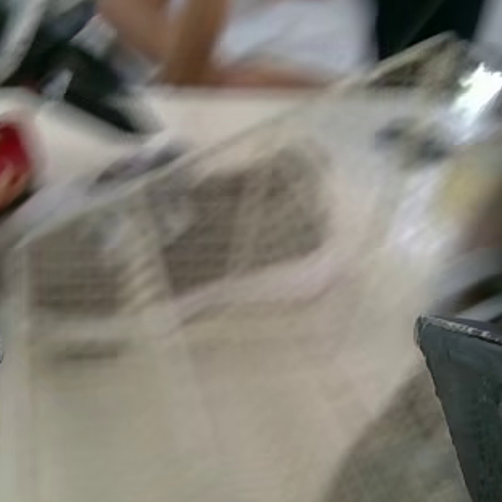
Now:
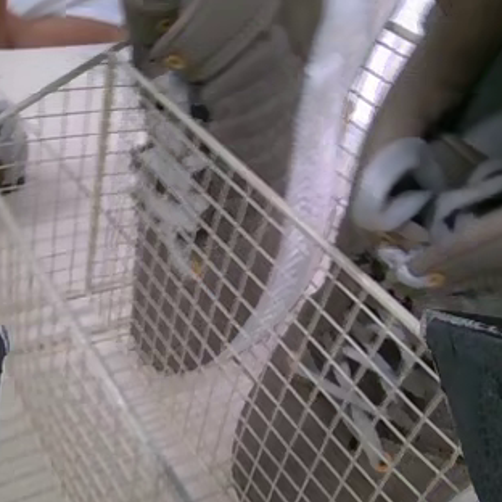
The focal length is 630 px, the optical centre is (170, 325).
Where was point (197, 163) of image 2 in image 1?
moved
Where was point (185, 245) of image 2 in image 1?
moved
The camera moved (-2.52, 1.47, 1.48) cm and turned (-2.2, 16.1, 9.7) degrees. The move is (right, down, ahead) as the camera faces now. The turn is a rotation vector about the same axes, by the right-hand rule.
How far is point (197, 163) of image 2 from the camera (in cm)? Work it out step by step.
In image 1: it moved, so can't triangulate
Depth by eye ~ 25.0 cm
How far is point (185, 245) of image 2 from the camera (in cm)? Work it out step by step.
In image 1: it moved, so can't triangulate
Depth by eye ~ 27.2 cm
